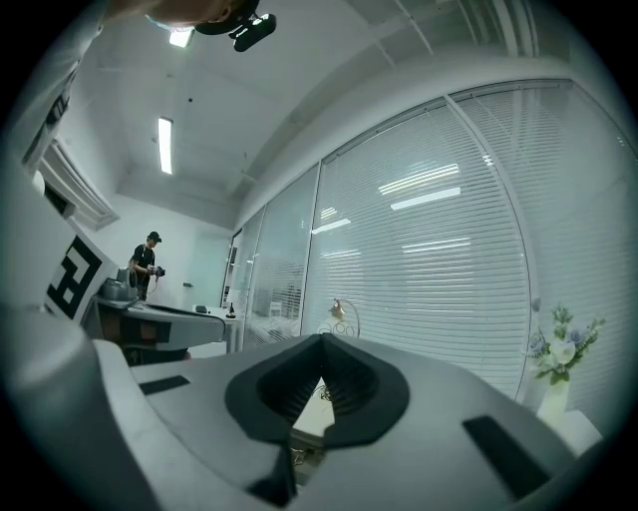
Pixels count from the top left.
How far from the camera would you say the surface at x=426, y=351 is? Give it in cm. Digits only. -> 42.2
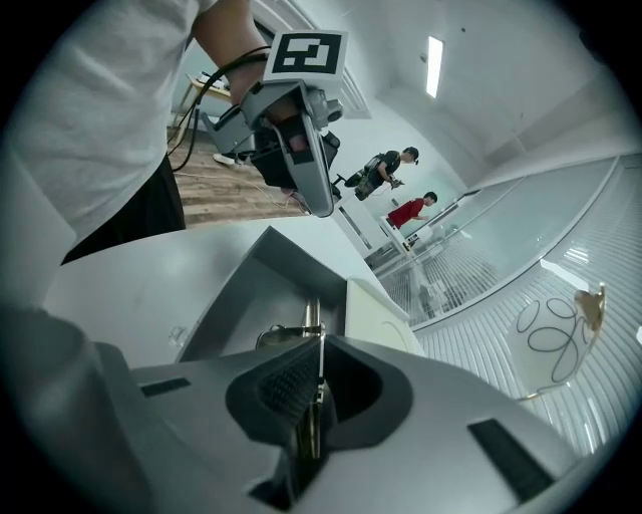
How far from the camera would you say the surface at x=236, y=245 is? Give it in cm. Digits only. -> 19.0
